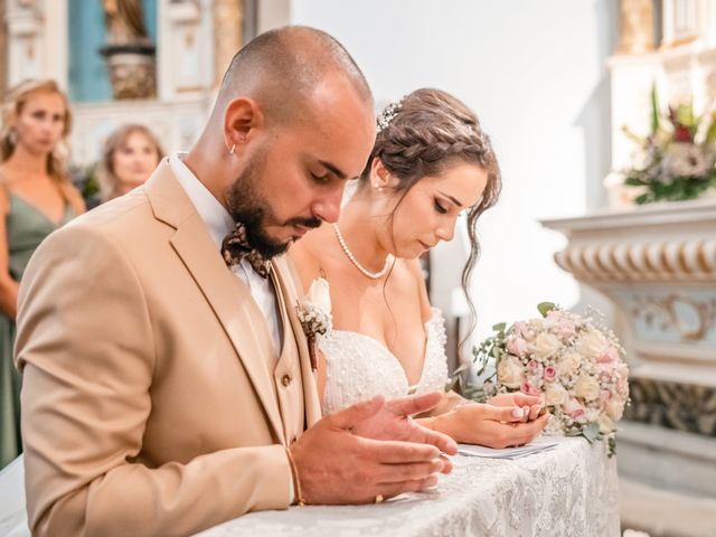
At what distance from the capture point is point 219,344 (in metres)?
1.42

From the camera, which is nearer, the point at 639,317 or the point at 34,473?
the point at 34,473

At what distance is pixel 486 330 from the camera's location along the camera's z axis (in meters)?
5.27

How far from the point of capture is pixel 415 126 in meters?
2.38

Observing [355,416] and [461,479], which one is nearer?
[355,416]

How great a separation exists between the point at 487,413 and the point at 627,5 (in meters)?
3.86

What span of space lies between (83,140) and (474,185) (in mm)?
6501

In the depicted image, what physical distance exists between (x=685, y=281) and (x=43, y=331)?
367cm

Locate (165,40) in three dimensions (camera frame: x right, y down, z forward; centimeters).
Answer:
(-178, -210, 793)

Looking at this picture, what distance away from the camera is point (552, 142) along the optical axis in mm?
5352

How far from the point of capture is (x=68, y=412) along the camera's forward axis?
1.25 metres

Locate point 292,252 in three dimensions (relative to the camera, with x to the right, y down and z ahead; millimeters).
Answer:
(-174, -43, 2283)

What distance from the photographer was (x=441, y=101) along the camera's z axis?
95.8 inches

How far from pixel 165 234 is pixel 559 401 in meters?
1.17

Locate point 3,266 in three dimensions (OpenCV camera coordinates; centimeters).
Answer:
(-141, -1, 342)

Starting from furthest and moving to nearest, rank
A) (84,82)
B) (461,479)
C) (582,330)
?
(84,82) → (582,330) → (461,479)

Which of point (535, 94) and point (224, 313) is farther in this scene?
point (535, 94)

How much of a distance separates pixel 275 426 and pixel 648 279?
11.1ft

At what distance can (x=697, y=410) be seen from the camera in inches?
179

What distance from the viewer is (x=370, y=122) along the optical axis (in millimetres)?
1531

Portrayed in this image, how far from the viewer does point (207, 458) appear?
133 cm

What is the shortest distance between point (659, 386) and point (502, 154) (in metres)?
1.73

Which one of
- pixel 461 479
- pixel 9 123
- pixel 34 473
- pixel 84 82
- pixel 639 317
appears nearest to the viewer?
pixel 34 473
